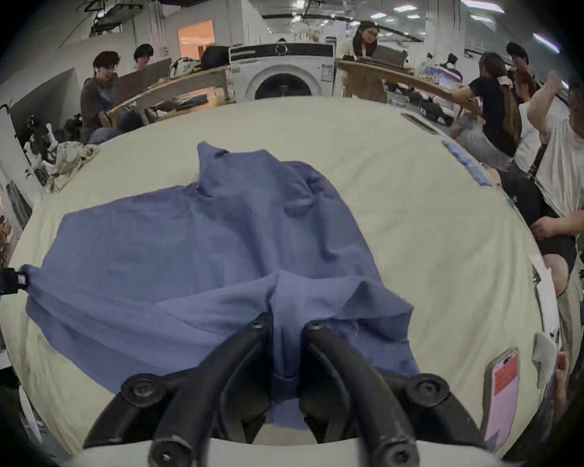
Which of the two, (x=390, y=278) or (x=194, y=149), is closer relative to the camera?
(x=390, y=278)

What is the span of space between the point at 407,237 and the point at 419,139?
1.299 feet

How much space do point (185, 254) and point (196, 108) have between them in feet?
5.39

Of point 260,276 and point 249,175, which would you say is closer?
point 260,276

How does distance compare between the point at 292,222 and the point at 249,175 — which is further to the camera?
the point at 249,175

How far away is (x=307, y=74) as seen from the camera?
0.80 m

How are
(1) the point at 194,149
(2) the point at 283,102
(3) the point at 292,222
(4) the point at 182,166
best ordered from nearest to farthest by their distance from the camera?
1. (3) the point at 292,222
2. (4) the point at 182,166
3. (1) the point at 194,149
4. (2) the point at 283,102

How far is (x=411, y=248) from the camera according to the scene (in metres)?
0.19

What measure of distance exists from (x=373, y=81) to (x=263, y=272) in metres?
1.76

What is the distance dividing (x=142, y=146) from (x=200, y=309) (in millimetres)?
601

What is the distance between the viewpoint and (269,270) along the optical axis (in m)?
0.15

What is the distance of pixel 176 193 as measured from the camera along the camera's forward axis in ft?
0.77

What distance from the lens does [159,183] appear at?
0.902 feet

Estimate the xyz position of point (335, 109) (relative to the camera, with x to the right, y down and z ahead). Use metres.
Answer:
(0.143, -0.391, 0.503)

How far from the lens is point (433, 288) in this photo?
0.16 m

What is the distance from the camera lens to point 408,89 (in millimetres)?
3091

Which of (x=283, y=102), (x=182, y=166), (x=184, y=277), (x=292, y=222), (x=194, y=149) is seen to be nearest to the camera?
(x=184, y=277)

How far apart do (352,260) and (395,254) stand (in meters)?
0.07

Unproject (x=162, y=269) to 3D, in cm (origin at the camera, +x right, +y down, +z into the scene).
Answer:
(-13.7, 3.8, 16.5)

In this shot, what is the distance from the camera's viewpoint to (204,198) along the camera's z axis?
21.4cm

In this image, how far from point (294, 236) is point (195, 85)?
1331 millimetres

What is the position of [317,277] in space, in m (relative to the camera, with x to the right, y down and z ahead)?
(0.021, 0.036, 0.149)

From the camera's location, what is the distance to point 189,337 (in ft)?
0.38
